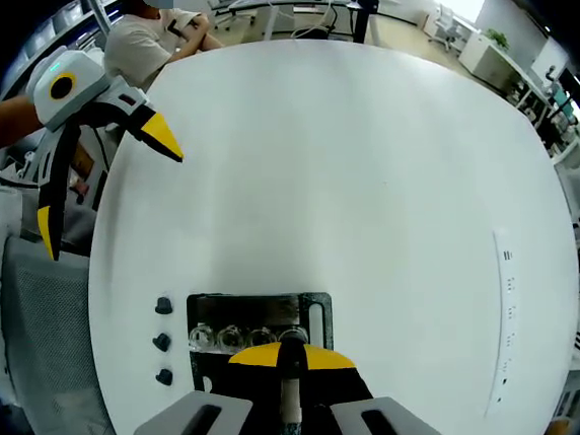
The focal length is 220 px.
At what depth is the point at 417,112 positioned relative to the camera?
275 mm

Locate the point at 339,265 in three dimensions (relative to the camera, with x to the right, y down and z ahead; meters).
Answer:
(0.047, 0.045, 0.197)

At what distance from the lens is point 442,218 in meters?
0.212

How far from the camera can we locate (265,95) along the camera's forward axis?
0.929ft

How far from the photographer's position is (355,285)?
19.0 centimetres

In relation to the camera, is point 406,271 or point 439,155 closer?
point 406,271

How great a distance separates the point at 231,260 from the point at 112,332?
195 mm

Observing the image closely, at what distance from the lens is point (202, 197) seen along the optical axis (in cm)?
22.6

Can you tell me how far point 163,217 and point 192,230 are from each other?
0.045m

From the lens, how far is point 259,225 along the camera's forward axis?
213 millimetres

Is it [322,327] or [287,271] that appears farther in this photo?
[287,271]

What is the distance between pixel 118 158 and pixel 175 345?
0.975 ft

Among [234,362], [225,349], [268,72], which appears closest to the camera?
[234,362]

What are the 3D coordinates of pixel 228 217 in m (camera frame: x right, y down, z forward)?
(-0.063, -0.001, 0.217)

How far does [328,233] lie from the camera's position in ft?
0.683

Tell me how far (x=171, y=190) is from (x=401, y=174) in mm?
275

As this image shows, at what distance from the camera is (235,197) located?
0.225 m

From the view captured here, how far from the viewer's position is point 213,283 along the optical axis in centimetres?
19.3

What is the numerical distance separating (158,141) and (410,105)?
354 mm

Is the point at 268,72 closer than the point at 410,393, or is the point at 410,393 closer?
the point at 410,393

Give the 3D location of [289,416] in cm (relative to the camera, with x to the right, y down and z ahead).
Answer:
(0.0, 16.8, 12.5)

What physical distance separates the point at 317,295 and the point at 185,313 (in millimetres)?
134

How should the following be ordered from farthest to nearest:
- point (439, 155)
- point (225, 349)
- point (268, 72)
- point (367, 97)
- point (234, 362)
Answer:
point (268, 72) → point (367, 97) → point (439, 155) → point (225, 349) → point (234, 362)
